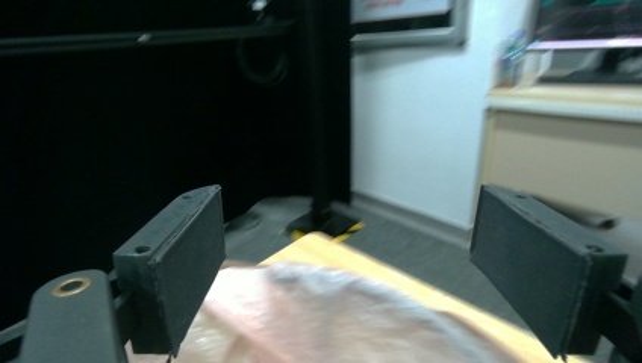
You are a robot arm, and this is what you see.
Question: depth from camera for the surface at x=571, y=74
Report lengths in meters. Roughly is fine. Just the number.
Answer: 1.4

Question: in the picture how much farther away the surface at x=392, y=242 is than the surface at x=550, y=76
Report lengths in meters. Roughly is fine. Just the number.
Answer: 0.3

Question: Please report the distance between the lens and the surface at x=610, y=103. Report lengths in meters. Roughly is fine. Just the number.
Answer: 1.1

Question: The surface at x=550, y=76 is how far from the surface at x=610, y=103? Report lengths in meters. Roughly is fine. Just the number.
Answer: 0.4

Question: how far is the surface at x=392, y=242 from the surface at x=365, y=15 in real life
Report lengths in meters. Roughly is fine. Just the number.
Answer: 1.1

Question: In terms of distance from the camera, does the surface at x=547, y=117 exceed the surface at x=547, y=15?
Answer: No.

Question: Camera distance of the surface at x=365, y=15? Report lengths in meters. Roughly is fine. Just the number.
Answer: 1.5

